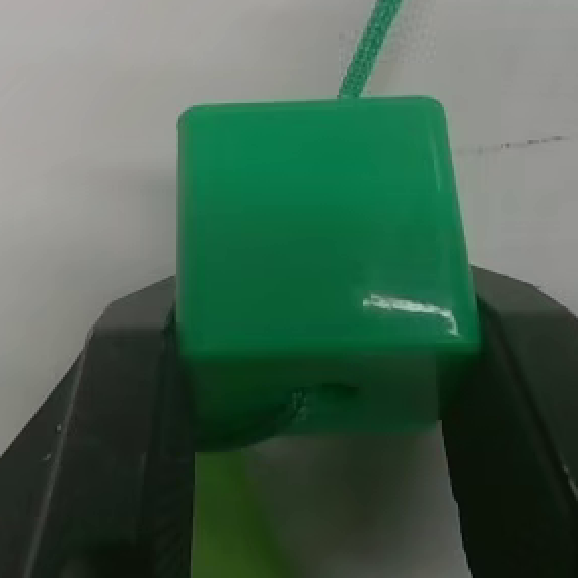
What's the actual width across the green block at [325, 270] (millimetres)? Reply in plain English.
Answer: The real-world width of the green block at [325, 270] is close to 28 mm.
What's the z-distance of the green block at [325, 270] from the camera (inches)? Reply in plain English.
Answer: From the lens, the green block at [325, 270] is about 3.0 in away.
